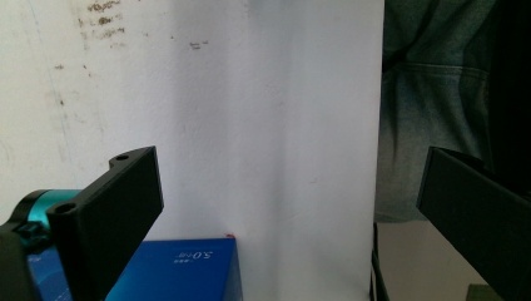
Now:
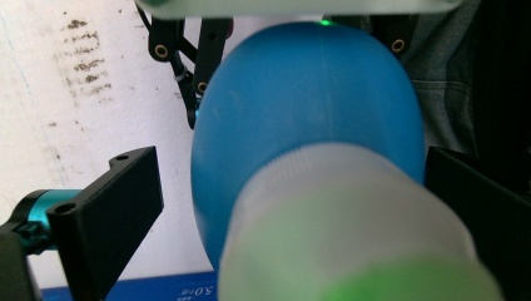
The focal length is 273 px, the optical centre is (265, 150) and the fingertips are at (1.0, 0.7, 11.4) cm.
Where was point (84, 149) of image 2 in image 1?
[90, 97]
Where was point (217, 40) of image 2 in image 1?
out of view
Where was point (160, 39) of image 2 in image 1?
out of view
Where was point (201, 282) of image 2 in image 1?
[199, 248]
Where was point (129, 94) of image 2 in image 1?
[143, 41]
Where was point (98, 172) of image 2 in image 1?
[102, 123]
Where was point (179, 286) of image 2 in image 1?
[176, 250]
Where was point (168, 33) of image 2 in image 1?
out of view
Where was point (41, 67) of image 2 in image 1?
[54, 4]
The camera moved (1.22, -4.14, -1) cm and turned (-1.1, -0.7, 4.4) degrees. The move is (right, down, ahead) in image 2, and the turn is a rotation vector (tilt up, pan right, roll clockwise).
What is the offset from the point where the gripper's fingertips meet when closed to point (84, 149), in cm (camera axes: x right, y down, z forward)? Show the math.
Same point in image 1: (90, 97)
Lens distortion: small
With the camera's turn undone = (90, 97) rotated by (1.1, 0.7, -4.4) degrees = (90, 105)
Disparity in y = 105 - 149 = -44 px
Pixels from centre = 105 - 150 = -45 px
Depth = (focal length * move down - pixels from centre * move ahead) / disparity = (273 * (-4.14) - (-45) * (-1)) / (-44) = (-1130.22 - 45) / (-44) = -1175.22 / (-44) = 26.7 cm
Right of the camera ≈ -17.9 cm
Down from the camera ≈ -0.1 cm
From the fingertips = (right, down, depth) - fingertips = (-17.9, -0.1, 26.7) - (1.0, 0.7, 11.4) = (-18.9, -0.8, 15.3) cm
Between the fingers? no
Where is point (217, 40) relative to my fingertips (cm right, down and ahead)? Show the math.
Same point in image 1: out of view, so can't triangulate
Depth by eye ≈ 12.7 cm
Right of the camera = (x - centre x) * depth / focal length = (217 - 265) * 12.7 / 273 = -2.2 cm
Down from the camera = (y - centre y) * depth / focal length = (40 - 150) * 12.7 / 273 = -5.1 cm
From the fingertips = (right, down, depth) - fingertips = (-2.2, -5.1, 12.7) - (1.0, 0.7, 11.4) = (-3.2, -5.8, 1.3) cm
Between the fingers? no
